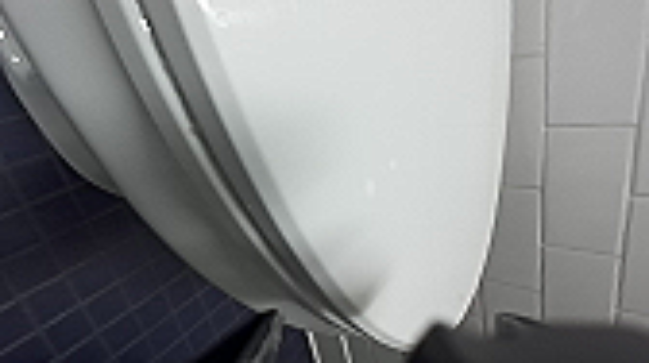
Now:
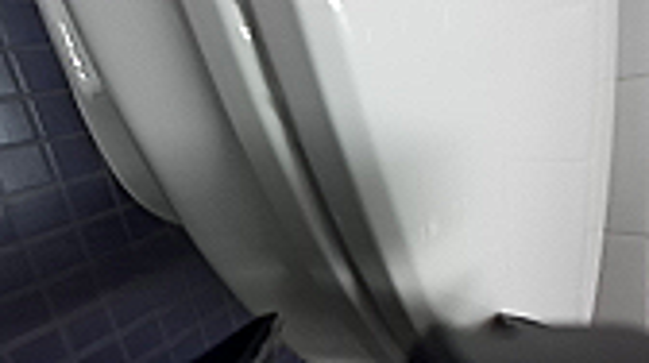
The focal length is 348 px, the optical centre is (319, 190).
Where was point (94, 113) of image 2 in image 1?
[30, 94]
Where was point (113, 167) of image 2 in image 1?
[59, 150]
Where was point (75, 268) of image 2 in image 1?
[30, 248]
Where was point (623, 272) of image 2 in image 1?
[515, 220]
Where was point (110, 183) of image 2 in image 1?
[58, 166]
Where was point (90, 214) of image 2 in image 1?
[39, 195]
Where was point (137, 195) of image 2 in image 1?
[85, 174]
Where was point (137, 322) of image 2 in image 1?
[99, 293]
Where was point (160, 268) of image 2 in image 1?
[117, 242]
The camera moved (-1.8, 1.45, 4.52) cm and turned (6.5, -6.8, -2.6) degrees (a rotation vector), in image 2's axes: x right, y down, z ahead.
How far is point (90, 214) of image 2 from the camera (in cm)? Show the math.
Match in image 1: (39, 195)
Lens distortion: small
Corrected for the turn = (39, 195) rotated by (-6.5, 6.8, 2.6) degrees = (99, 222)
Shift in x = 99 - 90 = 9 px, too small to triangulate
Depth by eye ≈ 42.8 cm
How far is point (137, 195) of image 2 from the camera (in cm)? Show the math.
Match in image 1: (85, 174)
Lens distortion: small
Corrected for the turn = (85, 174) rotated by (-6.5, 6.8, 2.6) degrees = (141, 204)
Shift in y = 204 - 195 = 9 px, too small to triangulate
Depth by eye ≈ 44.2 cm
